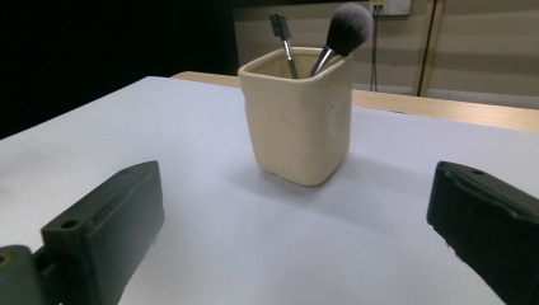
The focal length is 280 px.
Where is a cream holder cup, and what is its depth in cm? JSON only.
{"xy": [296, 108], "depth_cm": 21.4}
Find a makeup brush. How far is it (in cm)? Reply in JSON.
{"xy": [351, 27], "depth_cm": 21.7}
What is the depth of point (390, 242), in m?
0.205
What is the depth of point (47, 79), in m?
0.822
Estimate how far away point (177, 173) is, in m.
0.313
